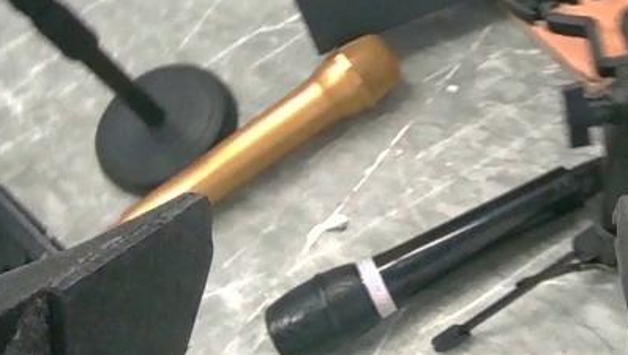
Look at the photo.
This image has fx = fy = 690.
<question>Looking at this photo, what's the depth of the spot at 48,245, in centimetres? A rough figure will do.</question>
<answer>54 centimetres.</answer>
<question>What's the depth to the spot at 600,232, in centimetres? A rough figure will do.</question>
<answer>34 centimetres.</answer>
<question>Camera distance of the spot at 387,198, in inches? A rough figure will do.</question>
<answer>18 inches.</answer>
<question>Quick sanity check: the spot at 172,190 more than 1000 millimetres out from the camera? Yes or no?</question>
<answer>No.</answer>
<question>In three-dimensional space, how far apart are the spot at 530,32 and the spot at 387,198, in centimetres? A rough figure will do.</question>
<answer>16 centimetres.</answer>
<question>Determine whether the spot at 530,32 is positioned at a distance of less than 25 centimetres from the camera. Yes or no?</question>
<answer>No.</answer>
